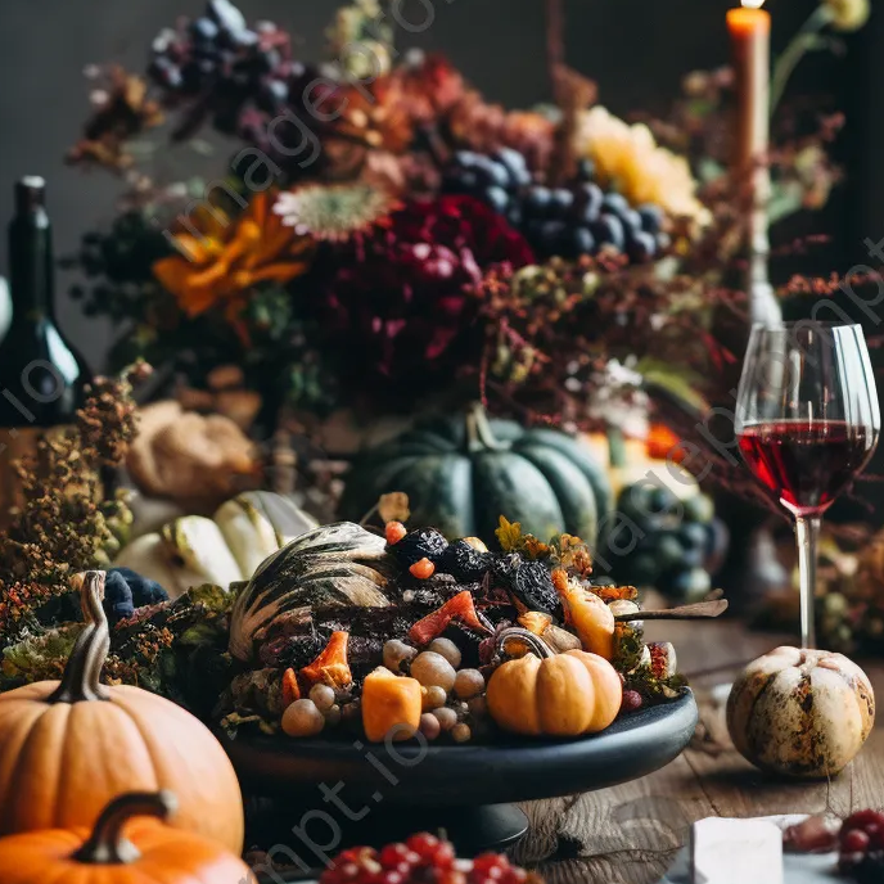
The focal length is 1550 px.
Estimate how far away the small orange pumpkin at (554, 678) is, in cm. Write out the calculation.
Opposite edges: (486, 687), (622, 687)
Real size ≈ 9.2 cm
Size in pixels = 622 - 486 = 136 px
Depth = focal length * real size / size in pixels = 1550 * 9.2 / 136 = 104.9 cm
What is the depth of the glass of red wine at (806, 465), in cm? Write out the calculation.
Opposite edges: (806, 322), (806, 648)
Real size ≈ 26.8 cm
Size in pixels = 648 - 322 = 326 px
Depth = focal length * real size / size in pixels = 1550 * 26.8 / 326 = 127.4 cm
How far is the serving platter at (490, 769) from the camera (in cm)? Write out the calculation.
Opposite edges: (233, 766), (697, 725)
Real size ≈ 31.0 cm
Size in pixels = sqrt((697 - 233)^2 + (766 - 725)^2) = 466 px
Depth = focal length * real size / size in pixels = 1550 * 31.0 / 466 = 103.1 cm
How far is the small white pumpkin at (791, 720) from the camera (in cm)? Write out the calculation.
Opposite edges: (726, 711), (874, 711)
Real size ≈ 12.4 cm
Size in pixels = 874 - 726 = 148 px
Depth = focal length * real size / size in pixels = 1550 * 12.4 / 148 = 129.9 cm
